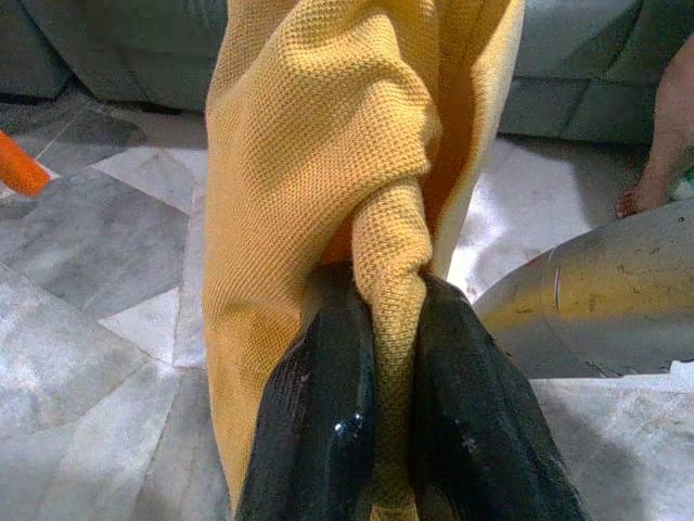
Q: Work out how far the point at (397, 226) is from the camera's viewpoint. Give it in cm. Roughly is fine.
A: It's roughly 7 cm from the lens.
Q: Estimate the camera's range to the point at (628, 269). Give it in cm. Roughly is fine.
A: 24 cm or so.
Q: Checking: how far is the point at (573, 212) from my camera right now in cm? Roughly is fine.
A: Approximately 98 cm.
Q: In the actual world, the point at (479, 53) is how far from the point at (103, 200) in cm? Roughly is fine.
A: Looks like 111 cm.
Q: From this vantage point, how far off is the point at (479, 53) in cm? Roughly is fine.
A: The depth is 9 cm.
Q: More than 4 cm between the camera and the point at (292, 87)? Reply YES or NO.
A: YES
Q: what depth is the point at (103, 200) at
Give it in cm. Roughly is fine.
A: 102 cm, roughly.
